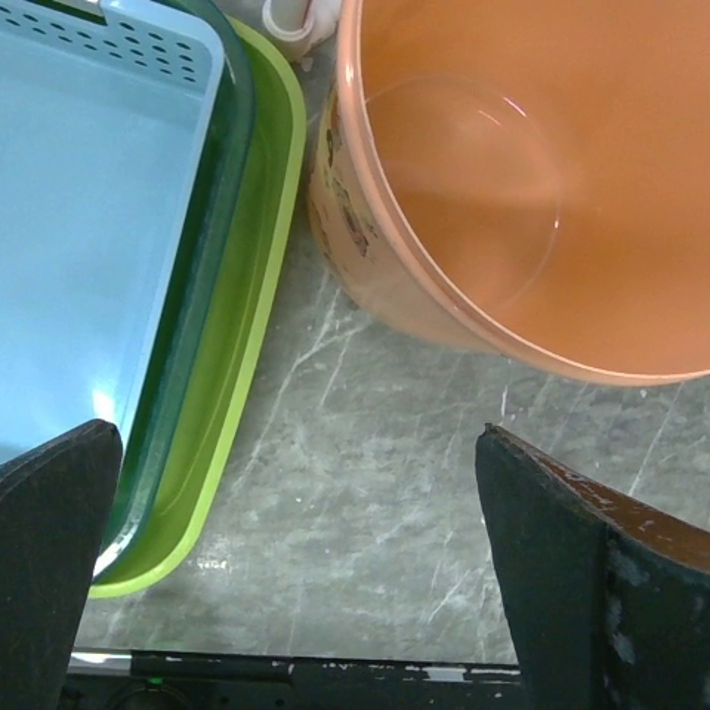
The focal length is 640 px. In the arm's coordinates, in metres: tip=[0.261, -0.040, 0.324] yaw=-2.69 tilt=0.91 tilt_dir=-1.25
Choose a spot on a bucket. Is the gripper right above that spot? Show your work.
Bucket: at (611, 178)
Going straight down, the gripper lands at: (243, 391)
Gap right in the image ≈ 0.245 m
Gap up in the image ≈ 0.146 m
Image right, in the arm's axes = (cos(yaw), sin(yaw)) = (cos(-2.69), sin(-2.69)) = (-0.900, -0.436)
Image up, in the arm's axes = (-sin(yaw), cos(yaw)) = (0.436, -0.900)
Move = gap right × image right + gap up × image up = 0.245 × (-0.900, -0.436) + 0.146 × (0.436, -0.900) = (-0.157, -0.238) m
Target = tip + move = (0.261, -0.040) + (-0.157, -0.238) = (0.104, -0.278) m
Length of the move = √((-0.157)² + (-0.238)²) = 0.285 m
Lined up (within 0.02 m)? 0.285 ≥ 0.02, so no
